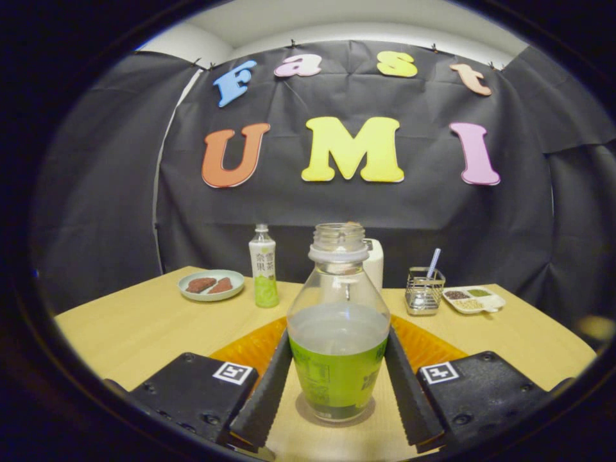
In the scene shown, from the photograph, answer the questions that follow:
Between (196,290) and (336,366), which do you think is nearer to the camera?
(336,366)

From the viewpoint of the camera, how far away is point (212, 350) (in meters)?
0.27

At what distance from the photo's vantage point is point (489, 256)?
1.673 feet

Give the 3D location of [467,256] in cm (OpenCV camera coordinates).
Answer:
(52.7, 9.9, 53.6)

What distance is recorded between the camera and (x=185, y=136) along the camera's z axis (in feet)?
2.57

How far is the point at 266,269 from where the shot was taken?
46.3 centimetres

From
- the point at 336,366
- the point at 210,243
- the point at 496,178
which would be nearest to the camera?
the point at 336,366

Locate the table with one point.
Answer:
(136, 327)

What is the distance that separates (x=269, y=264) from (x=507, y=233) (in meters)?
0.80

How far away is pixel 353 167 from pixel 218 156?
0.55 meters

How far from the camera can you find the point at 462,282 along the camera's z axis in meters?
0.54

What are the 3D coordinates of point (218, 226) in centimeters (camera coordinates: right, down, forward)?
(-35.2, -2.3, 75.6)

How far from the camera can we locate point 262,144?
0.70 meters

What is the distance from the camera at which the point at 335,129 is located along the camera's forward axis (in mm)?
640

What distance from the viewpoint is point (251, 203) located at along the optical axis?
717 millimetres

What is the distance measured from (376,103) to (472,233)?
25.26 inches

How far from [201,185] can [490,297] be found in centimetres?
110.3

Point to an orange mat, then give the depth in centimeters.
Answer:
(251, 346), 9.6 centimeters
